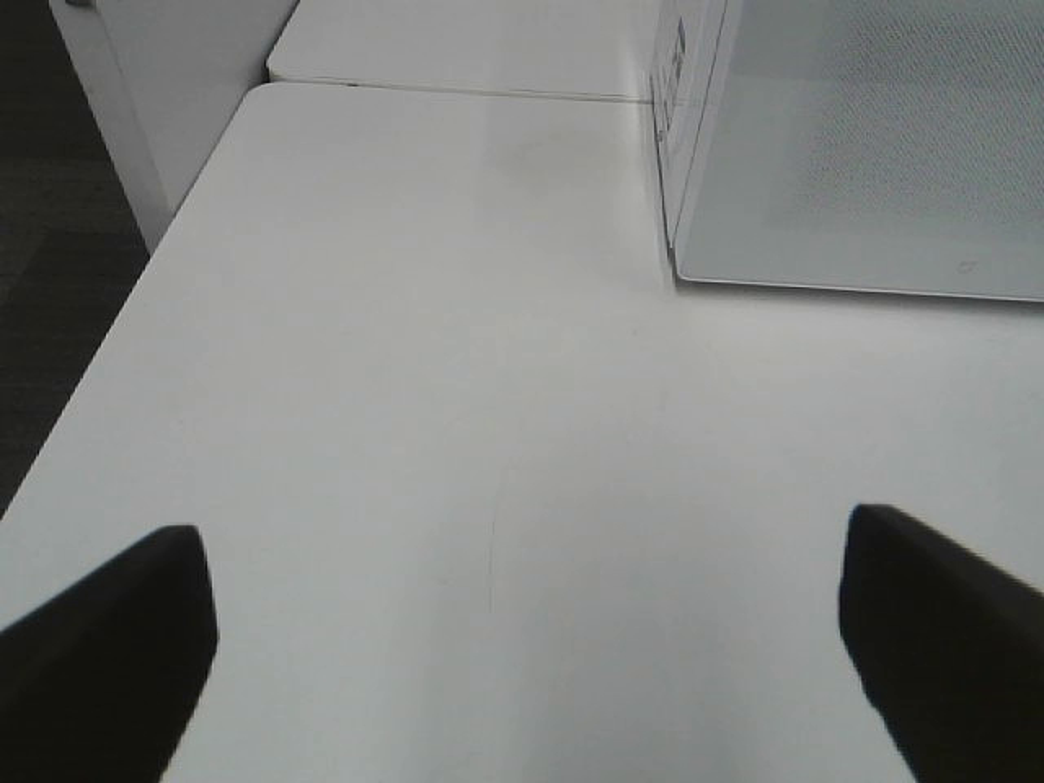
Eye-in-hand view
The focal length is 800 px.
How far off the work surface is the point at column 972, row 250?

~5 centimeters.

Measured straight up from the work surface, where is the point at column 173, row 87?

~6 centimeters.

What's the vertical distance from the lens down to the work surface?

~36 centimeters.

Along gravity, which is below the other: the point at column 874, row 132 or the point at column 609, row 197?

The point at column 609, row 197.

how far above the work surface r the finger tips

~25 centimeters.

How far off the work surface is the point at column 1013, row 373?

~0 centimeters.

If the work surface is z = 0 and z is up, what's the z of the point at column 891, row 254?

~4 centimeters.

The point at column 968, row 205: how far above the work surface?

~8 centimeters.

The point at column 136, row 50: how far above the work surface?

~11 centimeters.

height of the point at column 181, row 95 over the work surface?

~5 centimeters.

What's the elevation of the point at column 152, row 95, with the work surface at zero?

~7 centimeters.

